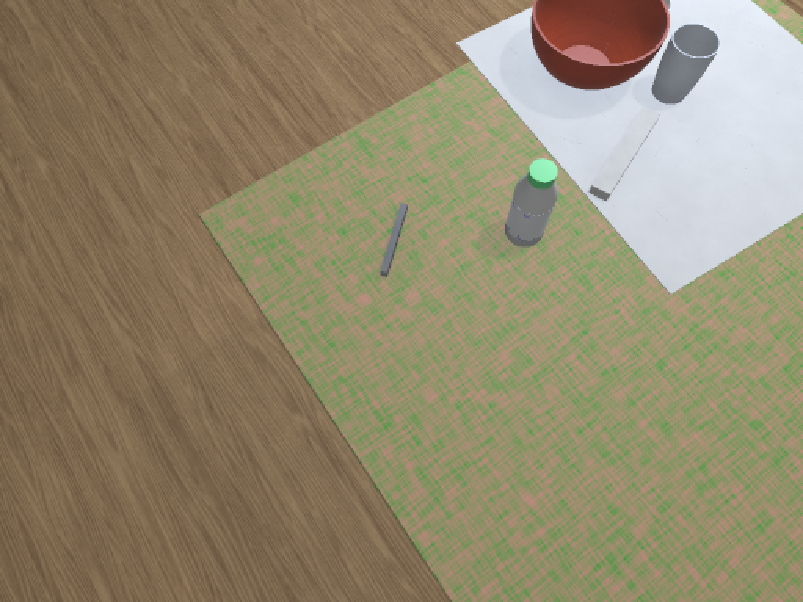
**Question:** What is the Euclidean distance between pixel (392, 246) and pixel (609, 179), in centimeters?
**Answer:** 29

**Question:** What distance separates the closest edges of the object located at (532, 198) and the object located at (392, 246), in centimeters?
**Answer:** 12

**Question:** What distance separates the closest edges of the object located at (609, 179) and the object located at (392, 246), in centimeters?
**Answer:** 23

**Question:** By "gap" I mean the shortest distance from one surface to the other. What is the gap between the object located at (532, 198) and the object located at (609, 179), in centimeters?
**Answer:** 8

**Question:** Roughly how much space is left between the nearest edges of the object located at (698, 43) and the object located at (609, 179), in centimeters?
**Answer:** 3

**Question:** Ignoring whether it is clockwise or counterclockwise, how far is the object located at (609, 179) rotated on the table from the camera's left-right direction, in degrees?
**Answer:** 56

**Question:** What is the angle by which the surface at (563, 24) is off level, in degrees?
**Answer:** 50

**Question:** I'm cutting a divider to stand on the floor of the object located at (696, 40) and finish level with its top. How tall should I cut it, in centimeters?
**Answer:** 9

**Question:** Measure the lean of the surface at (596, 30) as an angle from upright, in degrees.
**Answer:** 45

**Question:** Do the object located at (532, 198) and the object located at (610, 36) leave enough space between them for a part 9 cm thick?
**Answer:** yep

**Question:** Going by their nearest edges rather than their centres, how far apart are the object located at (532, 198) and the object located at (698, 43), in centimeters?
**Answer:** 25

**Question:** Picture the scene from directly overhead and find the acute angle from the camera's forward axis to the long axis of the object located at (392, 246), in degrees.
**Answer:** 18

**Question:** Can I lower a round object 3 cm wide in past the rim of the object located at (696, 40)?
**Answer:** yep

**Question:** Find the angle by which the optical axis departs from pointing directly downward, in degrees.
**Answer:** 23

